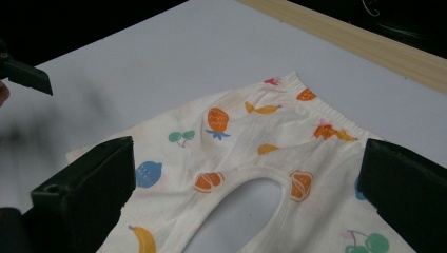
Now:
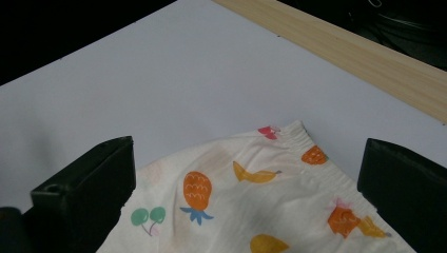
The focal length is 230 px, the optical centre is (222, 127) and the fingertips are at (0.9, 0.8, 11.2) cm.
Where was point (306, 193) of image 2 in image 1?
[299, 117]
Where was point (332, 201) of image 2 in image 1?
[318, 121]
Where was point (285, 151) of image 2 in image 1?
[284, 93]
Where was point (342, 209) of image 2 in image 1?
[324, 125]
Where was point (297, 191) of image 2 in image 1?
[293, 116]
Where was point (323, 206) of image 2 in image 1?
[311, 124]
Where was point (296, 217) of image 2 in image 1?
[292, 132]
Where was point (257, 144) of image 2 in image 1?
[263, 89]
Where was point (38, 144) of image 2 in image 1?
[91, 96]
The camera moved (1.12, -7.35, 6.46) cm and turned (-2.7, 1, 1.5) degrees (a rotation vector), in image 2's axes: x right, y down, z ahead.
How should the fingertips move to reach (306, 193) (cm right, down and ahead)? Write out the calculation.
Same point in image 1: (299, 117)
Lens distortion: small
With the camera's turn undone = (299, 117) rotated by (2.7, -1, -1.5) degrees = (294, 104)
Disparity in y = 104 - 193 = -89 px
Pixels from centre = 104 - 127 = -23 px
Depth = (focal length * move down - pixels from centre * move ahead) / disparity = (230 * (-7.35) - (-23) * 6.46) / (-89) = (-1690.5 - (-148.58)) / (-89) = -1541.92 / (-89) = 17.3 cm
Right of the camera = (x - centre x) * depth / focal length = (306 - 222) * 17.3 / 230 = 6.3 cm
Down from the camera = (y - centre y) * depth / focal length = (193 - 127) * 17.3 / 230 = 5.0 cm
From the fingertips = (right, down, depth) - fingertips = (6.3, 5.0, 17.3) - (0.9, 0.8, 11.2) = (5.4, 4.2, 6.1) cm
Between the fingers? no
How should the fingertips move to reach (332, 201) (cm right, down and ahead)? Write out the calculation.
Same point in image 1: (318, 121)
Lens distortion: small
With the camera's turn undone = (318, 121) rotated by (2.7, -1, -1.5) degrees = (313, 108)
Disparity in y = 108 - 201 = -93 px
Pixels from centre = 108 - 127 = -19 px
Depth = (focal length * move down - pixels from centre * move ahead) / disparity = (230 * (-7.35) - (-19) * 6.46) / (-93) = (-1690.5 - (-122.74)) / (-93) = -1567.76 / (-93) = 16.9 cm
Right of the camera = (x - centre x) * depth / focal length = (332 - 222) * 16.9 / 230 = 8.1 cm
Down from the camera = (y - centre y) * depth / focal length = (201 - 127) * 16.9 / 230 = 5.4 cm
From the fingertips = (right, down, depth) - fingertips = (8.1, 5.4, 16.9) - (0.9, 0.8, 11.2) = (7.2, 4.6, 5.7) cm
Between the fingers? no
